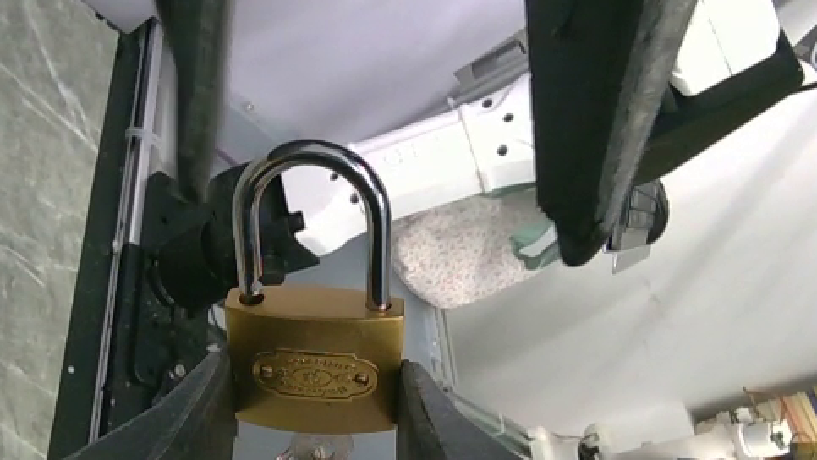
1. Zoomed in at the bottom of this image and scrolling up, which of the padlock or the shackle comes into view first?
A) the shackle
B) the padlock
B
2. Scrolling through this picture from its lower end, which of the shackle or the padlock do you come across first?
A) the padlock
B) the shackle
A
